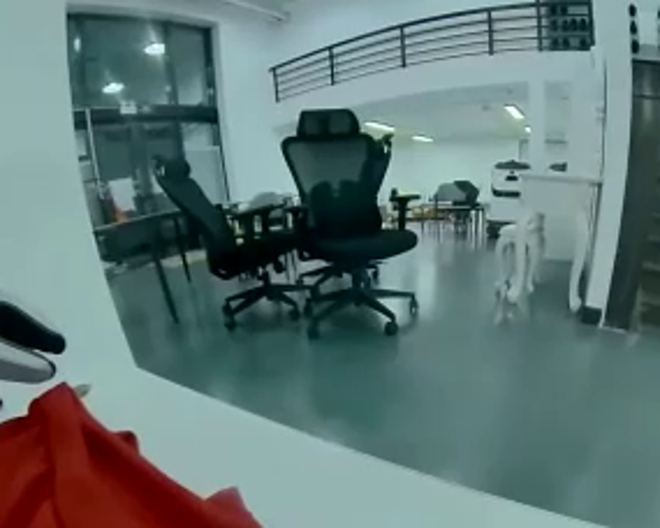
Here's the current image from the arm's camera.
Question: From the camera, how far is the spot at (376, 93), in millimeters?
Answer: Somewhere near 6071 mm.

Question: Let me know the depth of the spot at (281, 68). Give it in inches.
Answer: Approximately 271.1 in.

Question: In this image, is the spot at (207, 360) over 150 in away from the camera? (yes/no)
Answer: no

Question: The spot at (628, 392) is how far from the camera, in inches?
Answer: Approximately 37.3 in.

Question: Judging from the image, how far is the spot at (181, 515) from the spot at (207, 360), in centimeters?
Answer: About 163.9 cm.

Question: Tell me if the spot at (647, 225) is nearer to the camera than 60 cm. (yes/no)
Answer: no

